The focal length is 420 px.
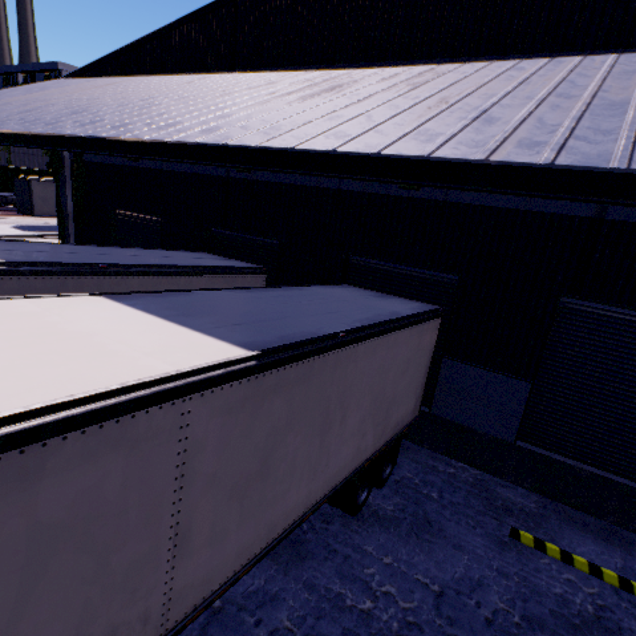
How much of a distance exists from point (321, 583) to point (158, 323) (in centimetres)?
493

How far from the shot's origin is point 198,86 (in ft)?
31.3

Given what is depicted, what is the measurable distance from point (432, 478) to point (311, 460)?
17.9 ft

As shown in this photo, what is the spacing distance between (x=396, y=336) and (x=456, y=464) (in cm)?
533

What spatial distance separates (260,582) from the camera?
641 cm

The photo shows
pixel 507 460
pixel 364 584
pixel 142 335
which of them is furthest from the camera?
pixel 507 460

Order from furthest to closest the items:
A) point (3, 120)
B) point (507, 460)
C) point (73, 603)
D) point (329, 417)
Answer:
point (507, 460) → point (3, 120) → point (329, 417) → point (73, 603)

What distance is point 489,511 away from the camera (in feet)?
29.9

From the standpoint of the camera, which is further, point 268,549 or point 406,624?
point 406,624

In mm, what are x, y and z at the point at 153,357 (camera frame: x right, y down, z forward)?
(-1388, 343, 3547)

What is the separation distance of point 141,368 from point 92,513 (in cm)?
106

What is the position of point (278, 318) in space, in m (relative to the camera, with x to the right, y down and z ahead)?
(-0.55, 0.01, 5.87)

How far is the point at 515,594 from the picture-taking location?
6.98 metres

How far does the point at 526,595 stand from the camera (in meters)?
6.99

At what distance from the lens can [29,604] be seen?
2.64 metres

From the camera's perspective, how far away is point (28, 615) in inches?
104

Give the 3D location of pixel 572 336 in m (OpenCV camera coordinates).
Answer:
(5.25, 0.40, 8.83)

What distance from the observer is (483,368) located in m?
9.63

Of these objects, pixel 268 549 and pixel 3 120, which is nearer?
pixel 268 549

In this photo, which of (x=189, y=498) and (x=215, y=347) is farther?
(x=215, y=347)

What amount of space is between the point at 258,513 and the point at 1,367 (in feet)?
10.3

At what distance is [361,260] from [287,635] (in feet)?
26.7

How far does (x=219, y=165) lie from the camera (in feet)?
16.2
